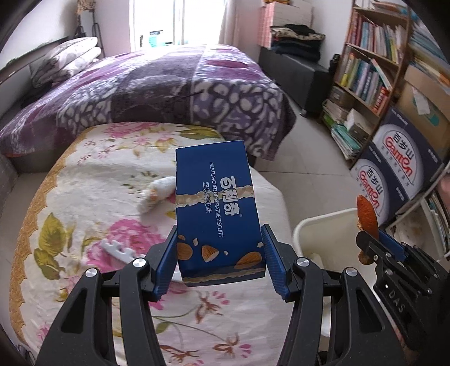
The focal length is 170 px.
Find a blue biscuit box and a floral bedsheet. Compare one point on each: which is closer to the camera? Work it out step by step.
Blue biscuit box: pixel (219, 247), depth ≈ 10.1 cm
Floral bedsheet: pixel (86, 200), depth ≈ 27.2 cm
Comparison: 10.1 < 27.2
Closer to the camera: blue biscuit box
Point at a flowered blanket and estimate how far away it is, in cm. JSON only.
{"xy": [214, 87], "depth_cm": 43.7}
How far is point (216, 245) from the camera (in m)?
0.102
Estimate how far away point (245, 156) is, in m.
0.125
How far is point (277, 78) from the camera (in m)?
1.420
